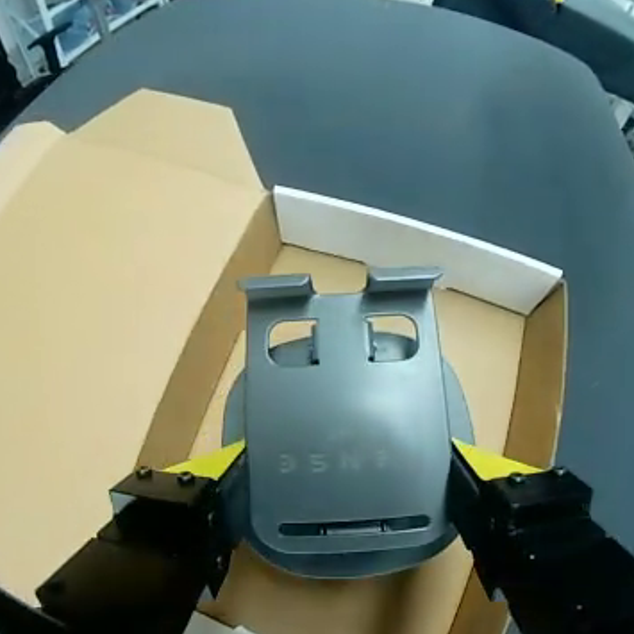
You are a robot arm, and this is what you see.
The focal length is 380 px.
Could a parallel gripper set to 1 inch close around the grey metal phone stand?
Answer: No.
